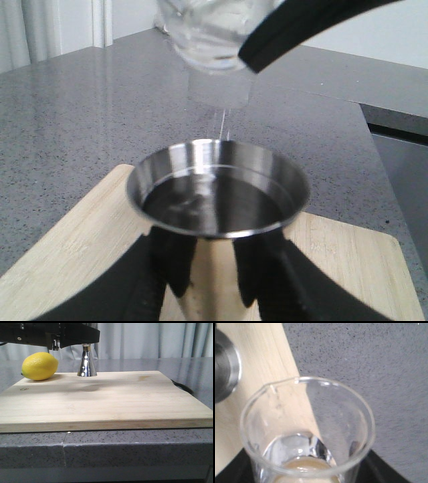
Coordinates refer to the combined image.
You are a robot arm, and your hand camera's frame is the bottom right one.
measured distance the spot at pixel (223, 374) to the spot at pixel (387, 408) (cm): 32.8
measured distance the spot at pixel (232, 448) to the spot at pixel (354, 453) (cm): 19.7
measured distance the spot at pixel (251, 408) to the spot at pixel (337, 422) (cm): 23.4
